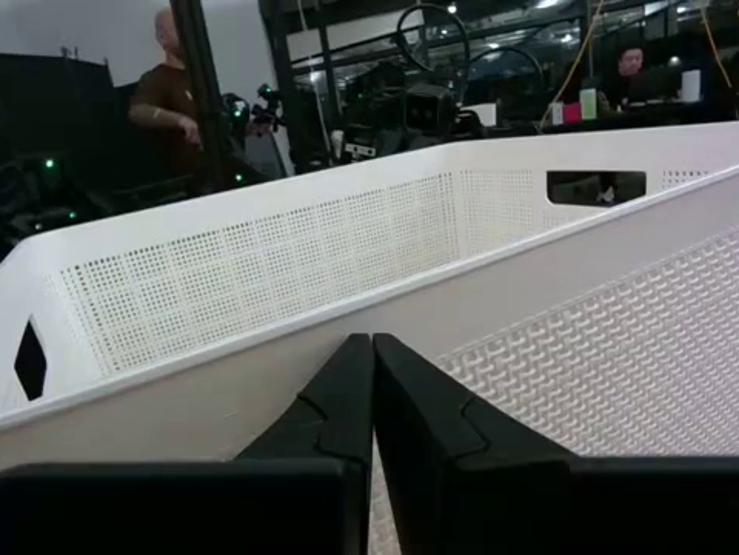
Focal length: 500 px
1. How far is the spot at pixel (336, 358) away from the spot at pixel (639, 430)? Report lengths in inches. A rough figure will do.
6 in.
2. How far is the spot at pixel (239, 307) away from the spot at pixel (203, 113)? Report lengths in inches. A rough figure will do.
18 in.
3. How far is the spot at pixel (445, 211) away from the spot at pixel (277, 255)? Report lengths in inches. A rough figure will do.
7 in.
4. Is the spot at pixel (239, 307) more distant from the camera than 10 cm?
Yes.
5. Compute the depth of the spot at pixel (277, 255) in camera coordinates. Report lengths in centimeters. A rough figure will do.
38 cm.
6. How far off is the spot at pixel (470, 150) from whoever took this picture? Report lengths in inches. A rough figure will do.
17 in.
